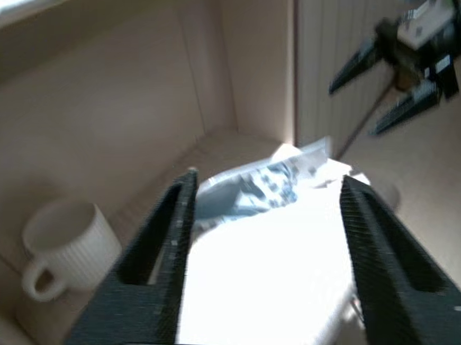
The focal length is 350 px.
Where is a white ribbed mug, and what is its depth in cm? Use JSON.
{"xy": [72, 243], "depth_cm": 40.4}
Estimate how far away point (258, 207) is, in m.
0.520
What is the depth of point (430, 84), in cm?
35.1
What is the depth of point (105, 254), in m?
0.445
